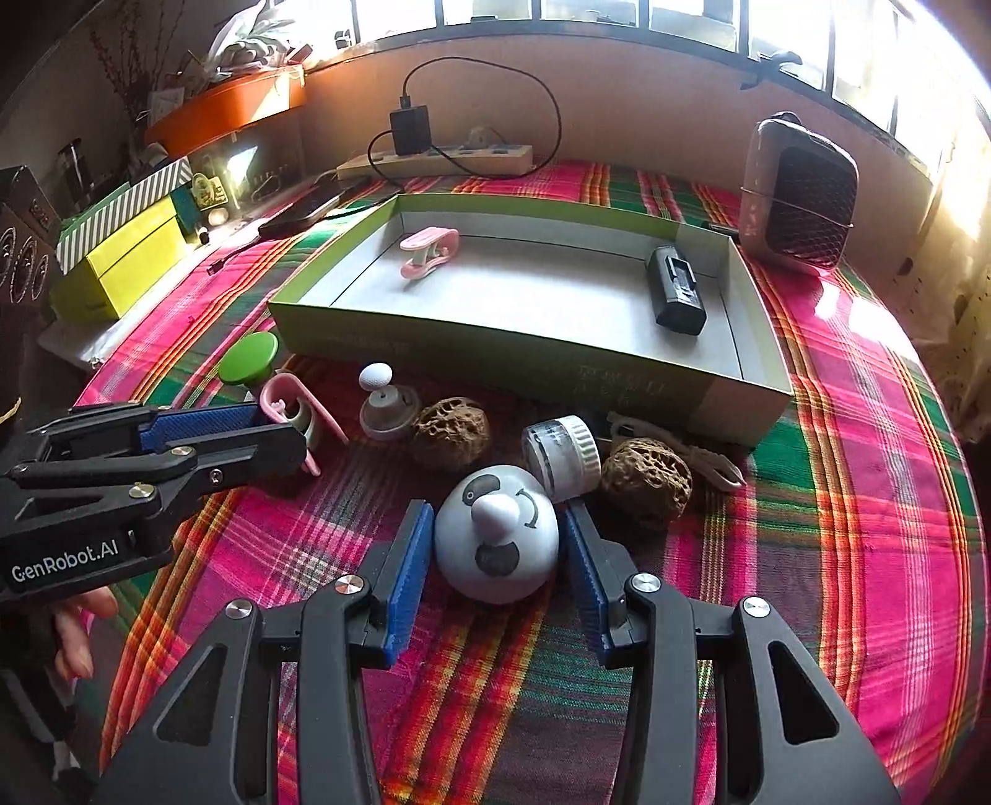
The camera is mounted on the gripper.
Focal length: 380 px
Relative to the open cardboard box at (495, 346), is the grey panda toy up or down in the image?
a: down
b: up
a
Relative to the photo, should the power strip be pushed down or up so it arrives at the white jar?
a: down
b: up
a
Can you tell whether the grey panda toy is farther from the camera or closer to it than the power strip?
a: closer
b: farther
a
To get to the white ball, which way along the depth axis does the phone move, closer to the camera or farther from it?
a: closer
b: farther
a
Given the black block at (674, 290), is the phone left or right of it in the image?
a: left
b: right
a
